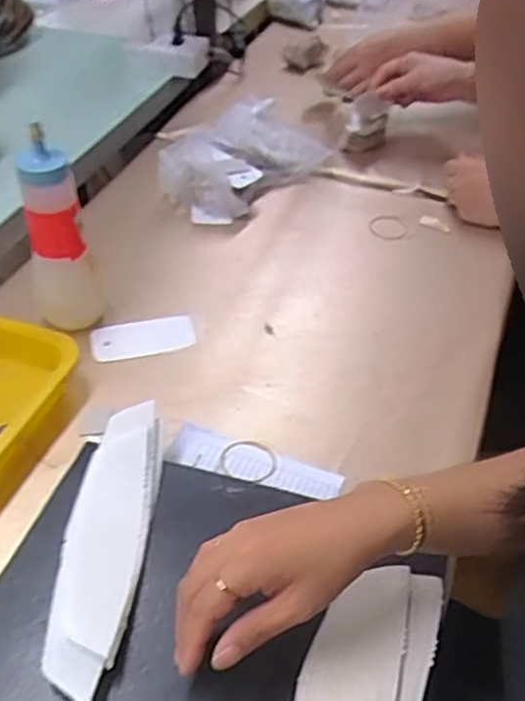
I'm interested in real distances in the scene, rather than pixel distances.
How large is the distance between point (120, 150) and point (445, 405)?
0.61 m

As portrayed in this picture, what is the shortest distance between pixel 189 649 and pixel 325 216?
59.5cm

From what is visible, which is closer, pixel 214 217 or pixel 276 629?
pixel 276 629

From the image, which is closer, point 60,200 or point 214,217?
point 60,200

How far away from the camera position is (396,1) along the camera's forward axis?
1.43 m

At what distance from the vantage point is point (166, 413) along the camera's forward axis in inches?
24.30

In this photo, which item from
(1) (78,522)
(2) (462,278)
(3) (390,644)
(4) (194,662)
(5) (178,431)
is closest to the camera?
(4) (194,662)

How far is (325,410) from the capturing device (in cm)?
62.6

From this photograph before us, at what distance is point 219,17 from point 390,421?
0.85 m

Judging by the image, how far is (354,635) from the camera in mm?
435

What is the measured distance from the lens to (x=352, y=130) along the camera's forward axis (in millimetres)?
938

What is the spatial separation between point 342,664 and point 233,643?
0.274 ft

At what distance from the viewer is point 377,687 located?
40.8 centimetres

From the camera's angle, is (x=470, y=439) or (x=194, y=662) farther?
(x=470, y=439)

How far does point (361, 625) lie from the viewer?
0.44 metres

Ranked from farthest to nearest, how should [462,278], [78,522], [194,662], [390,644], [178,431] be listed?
[462,278], [178,431], [78,522], [390,644], [194,662]

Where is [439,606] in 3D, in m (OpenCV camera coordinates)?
(0.121, 0.174, 0.454)

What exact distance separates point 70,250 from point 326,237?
319 mm

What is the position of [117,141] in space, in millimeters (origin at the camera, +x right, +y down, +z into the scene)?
(-202, -290, 958)

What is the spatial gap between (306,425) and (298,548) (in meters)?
0.23

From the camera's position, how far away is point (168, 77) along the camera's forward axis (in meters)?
1.06

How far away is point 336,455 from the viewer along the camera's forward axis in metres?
0.59

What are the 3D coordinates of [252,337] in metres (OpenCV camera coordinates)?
(-0.010, -0.013, 0.699)
